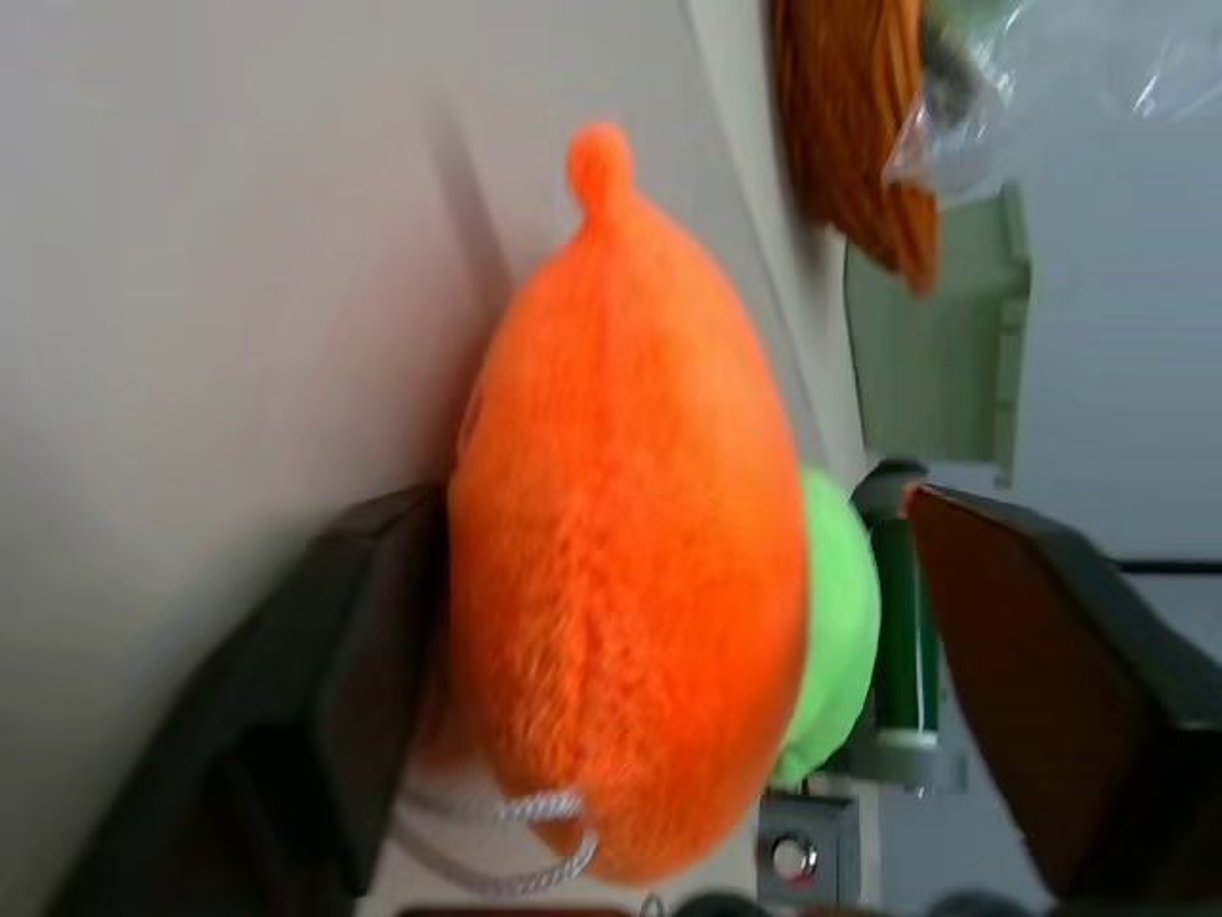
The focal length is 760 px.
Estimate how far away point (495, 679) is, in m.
0.08
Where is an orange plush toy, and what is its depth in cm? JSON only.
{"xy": [631, 543], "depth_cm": 7.8}
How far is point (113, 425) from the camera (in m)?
0.06
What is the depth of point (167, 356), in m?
0.07
